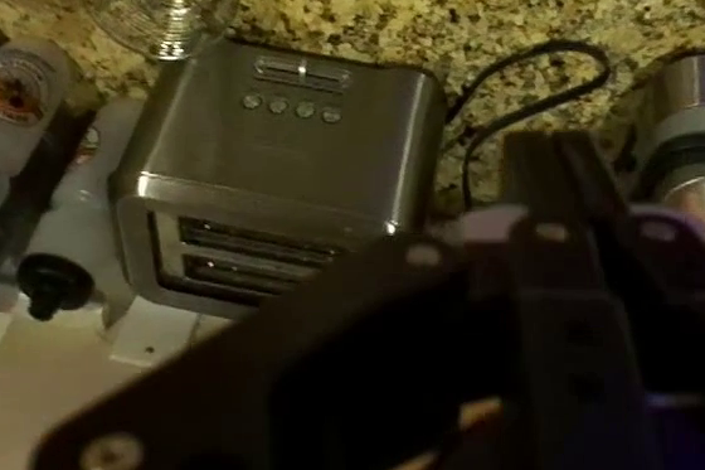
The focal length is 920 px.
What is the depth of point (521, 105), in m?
0.880
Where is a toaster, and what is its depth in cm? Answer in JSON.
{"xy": [278, 163], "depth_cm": 76.7}
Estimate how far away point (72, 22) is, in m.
0.899
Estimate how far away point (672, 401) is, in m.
0.100
